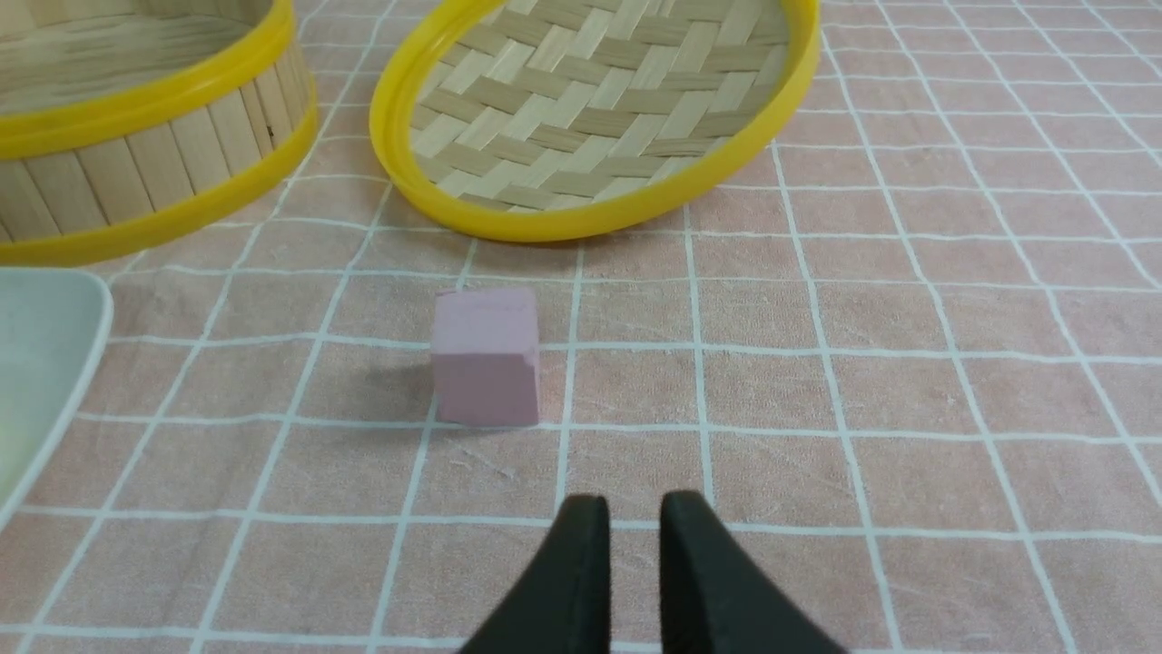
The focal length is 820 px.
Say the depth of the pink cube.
26.7 cm
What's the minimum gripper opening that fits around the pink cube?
3.4 cm
